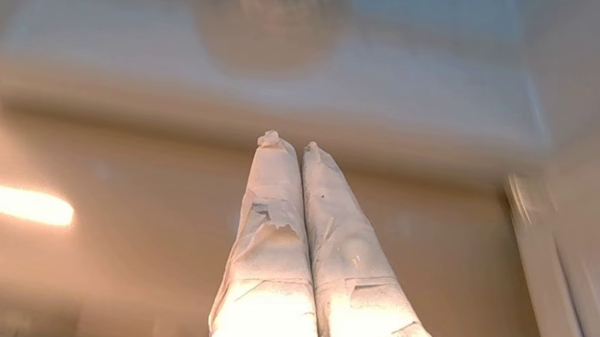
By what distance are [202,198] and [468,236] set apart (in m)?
0.16

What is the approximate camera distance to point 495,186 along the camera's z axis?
27.5 cm

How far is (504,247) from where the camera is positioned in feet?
0.88

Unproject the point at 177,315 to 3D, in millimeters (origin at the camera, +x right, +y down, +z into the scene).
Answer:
(-61, 73, 207)

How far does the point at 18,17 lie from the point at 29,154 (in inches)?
3.15

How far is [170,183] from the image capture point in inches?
9.36

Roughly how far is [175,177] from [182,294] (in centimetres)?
6.5

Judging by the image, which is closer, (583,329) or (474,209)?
(583,329)

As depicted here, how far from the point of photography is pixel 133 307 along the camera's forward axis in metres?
0.21

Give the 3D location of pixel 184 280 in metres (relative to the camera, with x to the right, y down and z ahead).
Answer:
(-0.059, 0.057, 0.214)

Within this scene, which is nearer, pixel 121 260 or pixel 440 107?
pixel 121 260

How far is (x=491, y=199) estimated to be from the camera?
0.27 metres

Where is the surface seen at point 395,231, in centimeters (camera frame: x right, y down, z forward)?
(5.4, 3.6, 25.2)

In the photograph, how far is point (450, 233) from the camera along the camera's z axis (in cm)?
26.3

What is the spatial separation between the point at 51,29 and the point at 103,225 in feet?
0.39

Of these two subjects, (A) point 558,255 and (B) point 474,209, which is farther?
(B) point 474,209

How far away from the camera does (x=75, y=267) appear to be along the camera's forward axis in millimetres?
212

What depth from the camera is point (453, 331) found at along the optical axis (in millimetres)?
242

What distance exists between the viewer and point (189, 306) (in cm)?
20.9

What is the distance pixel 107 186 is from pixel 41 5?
0.376 ft

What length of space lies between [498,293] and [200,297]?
0.17m
